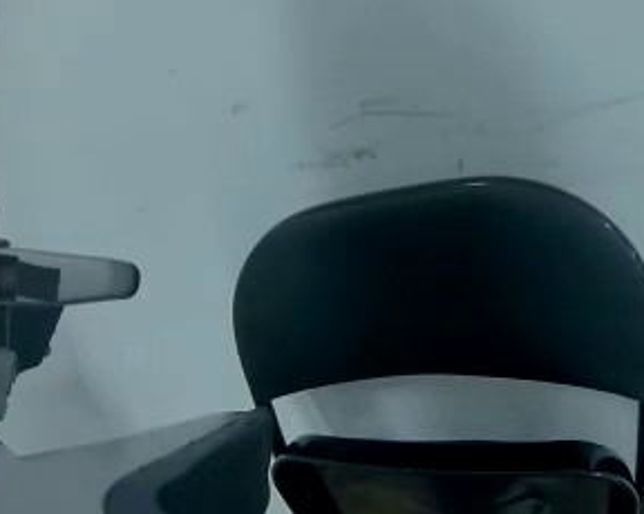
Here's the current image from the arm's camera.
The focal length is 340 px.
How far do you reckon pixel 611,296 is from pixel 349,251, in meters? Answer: 0.23 m
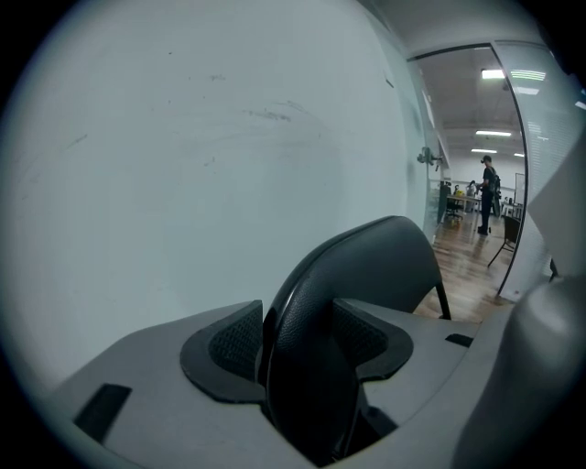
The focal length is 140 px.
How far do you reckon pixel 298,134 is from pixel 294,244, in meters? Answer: 0.24 m
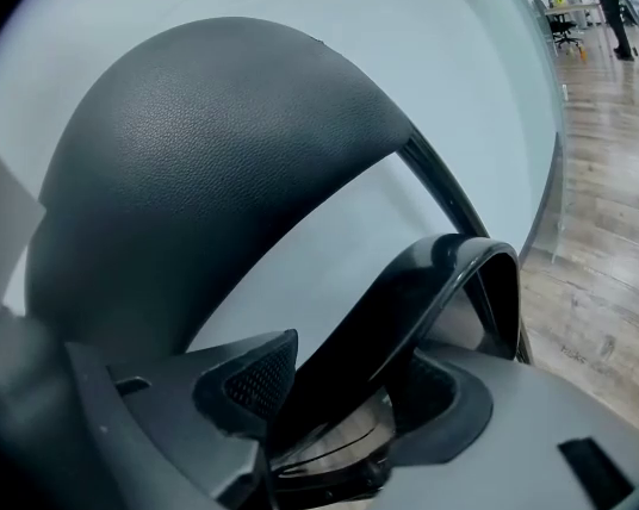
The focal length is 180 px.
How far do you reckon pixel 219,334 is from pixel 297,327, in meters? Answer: 0.09 m
